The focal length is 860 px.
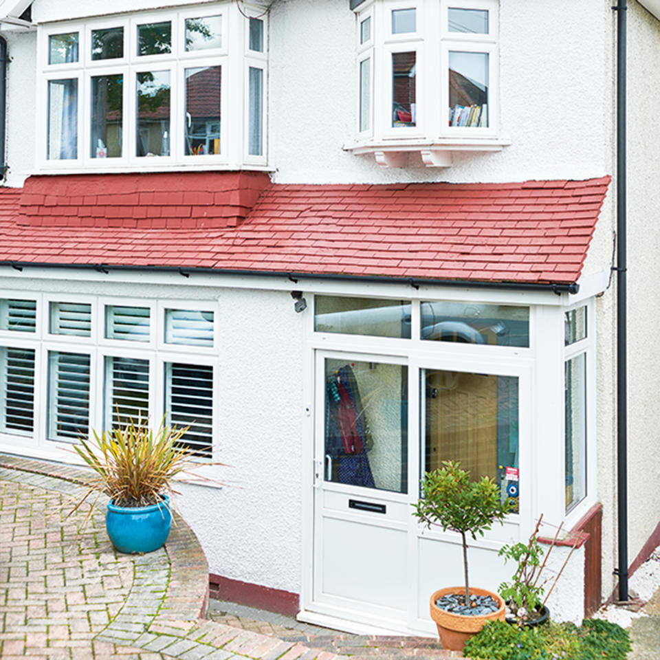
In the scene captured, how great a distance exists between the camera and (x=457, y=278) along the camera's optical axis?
741 cm

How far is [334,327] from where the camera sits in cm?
855

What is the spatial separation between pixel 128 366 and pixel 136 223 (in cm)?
166

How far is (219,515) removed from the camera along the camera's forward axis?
30.2 ft

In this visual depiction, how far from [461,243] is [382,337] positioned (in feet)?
3.86

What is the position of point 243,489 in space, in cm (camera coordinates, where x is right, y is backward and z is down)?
(-91, -905, 168)

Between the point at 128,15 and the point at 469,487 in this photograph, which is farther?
the point at 128,15

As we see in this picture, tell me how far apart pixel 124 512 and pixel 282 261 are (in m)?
2.87

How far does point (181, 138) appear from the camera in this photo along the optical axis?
31.8ft

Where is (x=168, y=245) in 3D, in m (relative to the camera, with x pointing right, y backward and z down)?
(-1.77, -9.43, -0.93)

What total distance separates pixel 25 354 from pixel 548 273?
6.64 m

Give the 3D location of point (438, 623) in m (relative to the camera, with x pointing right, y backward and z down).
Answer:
(0.84, -6.66, 2.27)

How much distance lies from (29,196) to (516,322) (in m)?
6.37

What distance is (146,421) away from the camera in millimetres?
9875

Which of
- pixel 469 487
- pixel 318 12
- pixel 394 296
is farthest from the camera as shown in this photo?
pixel 318 12

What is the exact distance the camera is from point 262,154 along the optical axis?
980cm

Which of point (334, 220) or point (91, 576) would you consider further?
point (334, 220)

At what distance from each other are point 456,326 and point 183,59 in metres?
4.46

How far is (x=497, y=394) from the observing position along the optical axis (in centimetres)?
768

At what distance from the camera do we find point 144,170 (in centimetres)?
987

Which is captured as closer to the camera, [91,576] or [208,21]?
[91,576]

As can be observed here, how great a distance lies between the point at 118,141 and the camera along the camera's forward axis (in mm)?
10141

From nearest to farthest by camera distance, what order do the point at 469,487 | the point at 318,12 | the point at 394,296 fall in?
the point at 469,487 < the point at 394,296 < the point at 318,12
